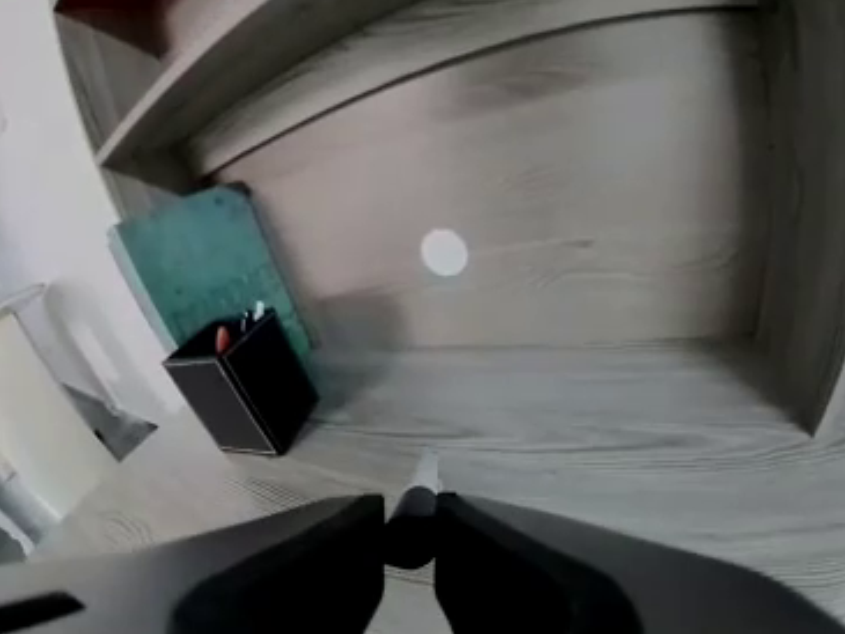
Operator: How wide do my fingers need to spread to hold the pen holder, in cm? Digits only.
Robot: 11.2
